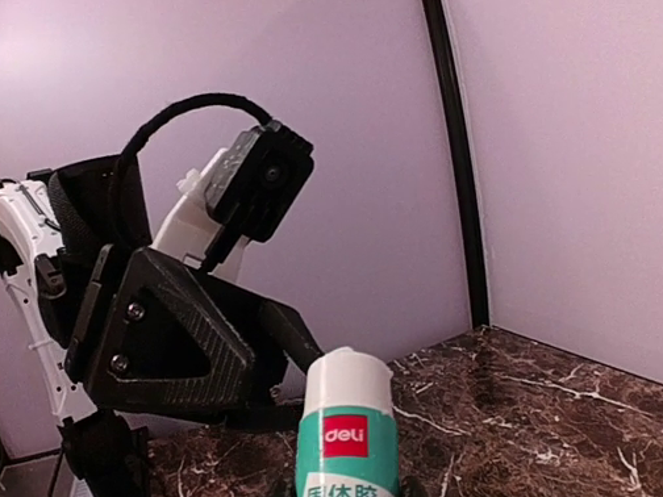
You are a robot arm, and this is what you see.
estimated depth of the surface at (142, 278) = 16 centimetres.
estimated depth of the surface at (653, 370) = 56 centimetres.
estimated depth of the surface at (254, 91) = 74 centimetres.
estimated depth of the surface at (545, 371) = 66 centimetres.
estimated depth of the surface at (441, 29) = 86 centimetres.
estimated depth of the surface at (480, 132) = 86 centimetres.
